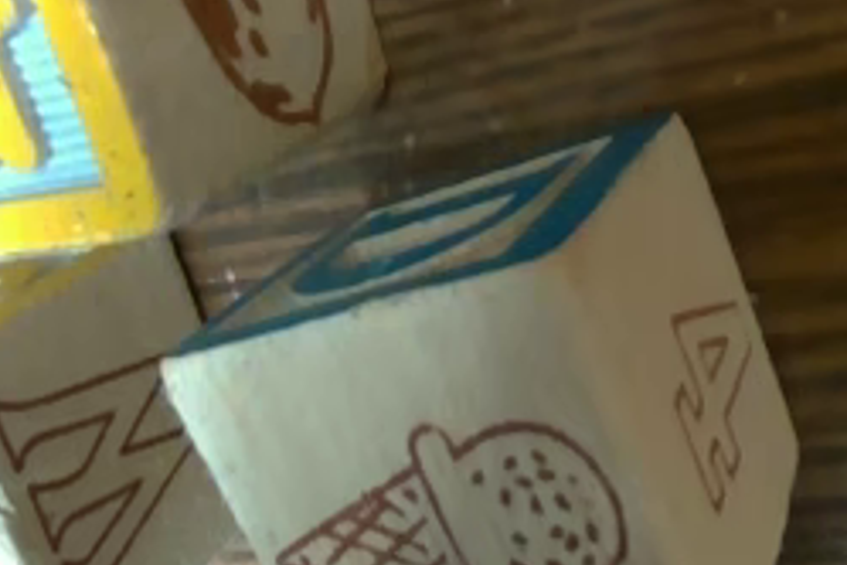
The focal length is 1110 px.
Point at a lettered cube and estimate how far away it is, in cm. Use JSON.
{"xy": [488, 416], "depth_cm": 6.4}
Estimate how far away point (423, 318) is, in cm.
6.2
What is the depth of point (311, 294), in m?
0.07
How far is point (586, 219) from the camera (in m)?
0.06
